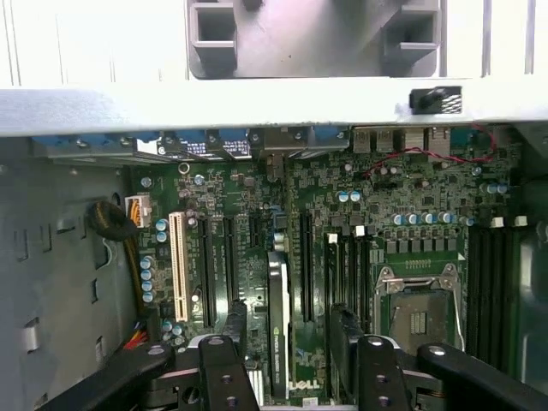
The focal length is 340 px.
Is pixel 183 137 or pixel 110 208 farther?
pixel 110 208

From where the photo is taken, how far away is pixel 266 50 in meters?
0.28

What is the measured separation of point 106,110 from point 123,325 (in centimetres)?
19.3

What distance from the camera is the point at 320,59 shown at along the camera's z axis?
0.28 metres

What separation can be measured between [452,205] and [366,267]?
0.09 metres

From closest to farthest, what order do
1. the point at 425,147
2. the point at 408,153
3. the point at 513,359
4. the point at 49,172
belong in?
the point at 49,172 → the point at 425,147 → the point at 408,153 → the point at 513,359

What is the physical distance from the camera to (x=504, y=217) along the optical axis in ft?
0.90

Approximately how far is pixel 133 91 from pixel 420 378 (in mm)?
127

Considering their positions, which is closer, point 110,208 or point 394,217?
point 110,208

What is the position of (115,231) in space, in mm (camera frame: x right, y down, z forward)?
(-99, 14, 210)

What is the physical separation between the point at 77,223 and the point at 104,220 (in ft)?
0.05

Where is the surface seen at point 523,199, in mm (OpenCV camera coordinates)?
(211, -8, 281)

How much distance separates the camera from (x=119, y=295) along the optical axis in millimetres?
248

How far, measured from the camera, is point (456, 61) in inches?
11.52

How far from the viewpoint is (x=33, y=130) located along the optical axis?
11.6 centimetres

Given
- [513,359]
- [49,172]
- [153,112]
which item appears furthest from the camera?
[513,359]

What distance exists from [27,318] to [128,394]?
0.10 meters

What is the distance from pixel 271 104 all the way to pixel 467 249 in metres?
0.24

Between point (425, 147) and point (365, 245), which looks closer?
point (425, 147)

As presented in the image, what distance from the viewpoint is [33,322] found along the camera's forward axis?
0.16 m

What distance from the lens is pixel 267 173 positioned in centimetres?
27.2

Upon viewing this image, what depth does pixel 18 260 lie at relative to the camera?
0.484ft

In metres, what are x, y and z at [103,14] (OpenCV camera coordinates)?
(-0.140, -0.160, 0.275)
